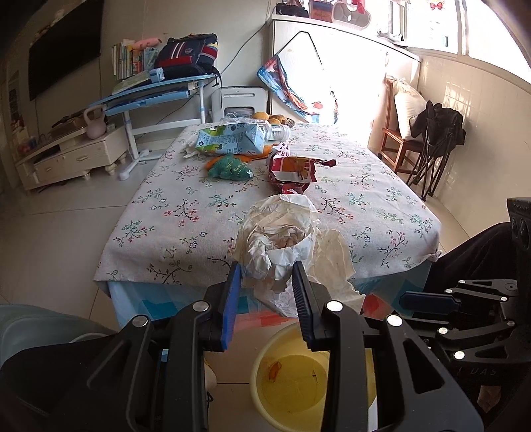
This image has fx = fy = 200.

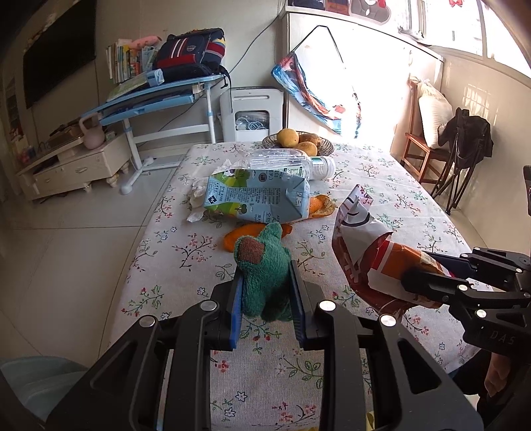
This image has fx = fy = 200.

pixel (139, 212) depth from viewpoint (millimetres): 945
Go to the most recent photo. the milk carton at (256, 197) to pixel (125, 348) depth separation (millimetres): 189
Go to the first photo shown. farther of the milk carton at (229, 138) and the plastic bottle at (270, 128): plastic bottle
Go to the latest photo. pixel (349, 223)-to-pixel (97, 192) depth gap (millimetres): 964
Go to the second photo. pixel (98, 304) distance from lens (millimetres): 546
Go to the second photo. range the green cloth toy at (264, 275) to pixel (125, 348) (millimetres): 76
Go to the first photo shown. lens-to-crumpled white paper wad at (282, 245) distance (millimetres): 126
